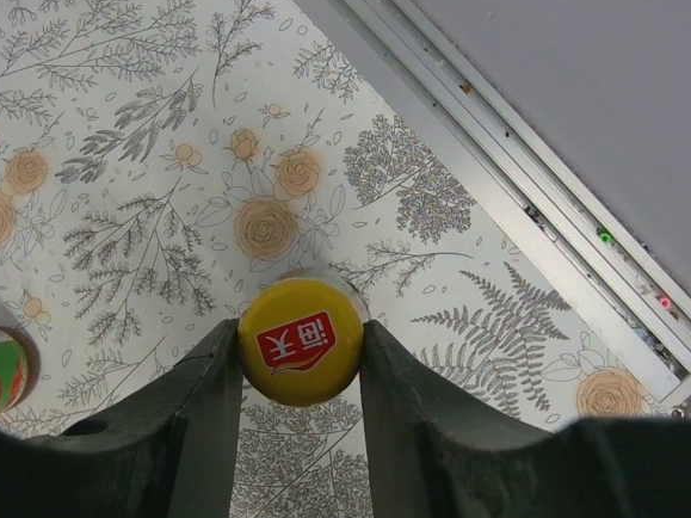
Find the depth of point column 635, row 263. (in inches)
approximately 13.8 in

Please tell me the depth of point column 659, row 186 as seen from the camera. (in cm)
approximately 33.1 cm

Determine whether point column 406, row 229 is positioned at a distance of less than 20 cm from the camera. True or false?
false

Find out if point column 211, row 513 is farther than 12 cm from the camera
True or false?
false

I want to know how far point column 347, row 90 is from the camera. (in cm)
approximately 33.3 cm

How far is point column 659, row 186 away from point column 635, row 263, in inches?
approximately 2.0 in

